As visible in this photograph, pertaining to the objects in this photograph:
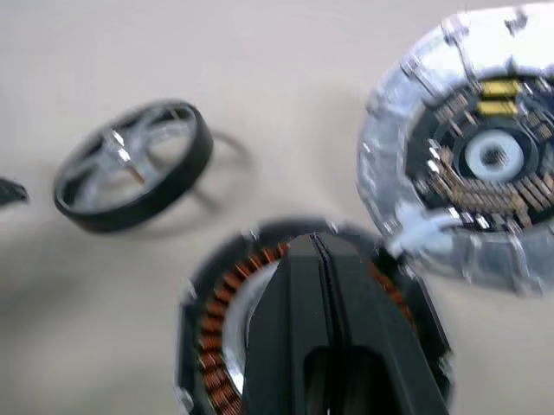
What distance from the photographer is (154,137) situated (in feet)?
0.60

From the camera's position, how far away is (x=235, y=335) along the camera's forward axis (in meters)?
0.12

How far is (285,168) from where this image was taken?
19.8 centimetres

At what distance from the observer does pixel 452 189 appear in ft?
0.41

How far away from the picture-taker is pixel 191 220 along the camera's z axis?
17.8cm

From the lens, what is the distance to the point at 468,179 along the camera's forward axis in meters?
0.12

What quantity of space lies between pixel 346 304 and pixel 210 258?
0.08 meters

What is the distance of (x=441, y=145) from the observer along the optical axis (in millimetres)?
125

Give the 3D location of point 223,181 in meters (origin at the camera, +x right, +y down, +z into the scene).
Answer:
(-0.028, -0.014, 0.194)

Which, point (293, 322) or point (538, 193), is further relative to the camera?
point (538, 193)

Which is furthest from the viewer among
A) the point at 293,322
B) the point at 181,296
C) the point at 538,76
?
the point at 181,296

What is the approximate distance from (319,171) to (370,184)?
0.201 feet

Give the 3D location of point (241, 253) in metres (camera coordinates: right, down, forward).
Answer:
(-0.012, 0.019, 0.138)

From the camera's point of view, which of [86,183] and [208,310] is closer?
[208,310]

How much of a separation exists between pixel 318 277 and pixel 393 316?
0.02 meters

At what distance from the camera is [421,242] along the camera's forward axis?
0.13m

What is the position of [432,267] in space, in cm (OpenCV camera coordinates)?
(5.9, 2.3, 12.7)

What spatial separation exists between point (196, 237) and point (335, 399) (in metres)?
0.12

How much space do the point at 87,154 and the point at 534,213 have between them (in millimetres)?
205

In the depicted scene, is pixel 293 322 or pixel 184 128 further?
pixel 184 128

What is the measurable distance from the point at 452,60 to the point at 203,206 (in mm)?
129

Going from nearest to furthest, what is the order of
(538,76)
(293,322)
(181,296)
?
(293,322) < (538,76) < (181,296)

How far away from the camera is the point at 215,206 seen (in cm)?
18.3
